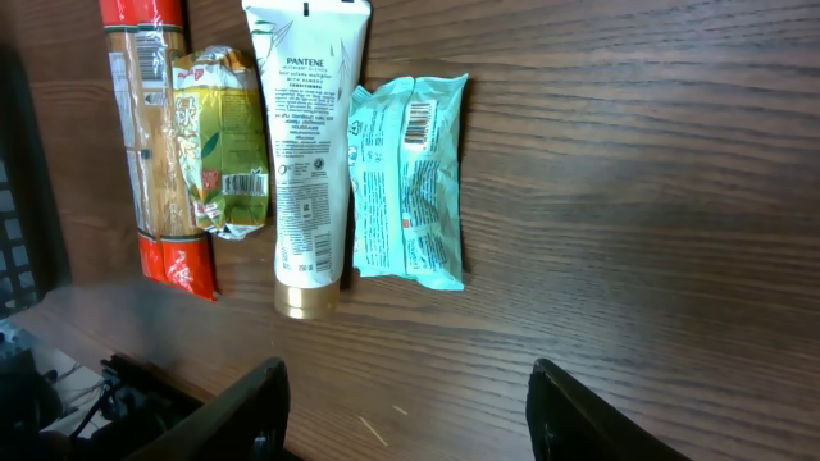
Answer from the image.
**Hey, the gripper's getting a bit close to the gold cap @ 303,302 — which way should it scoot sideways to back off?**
right

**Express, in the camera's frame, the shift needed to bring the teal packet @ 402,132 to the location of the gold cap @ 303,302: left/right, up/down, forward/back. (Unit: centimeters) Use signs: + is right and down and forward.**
(-7.0, 10.6, 5.3)

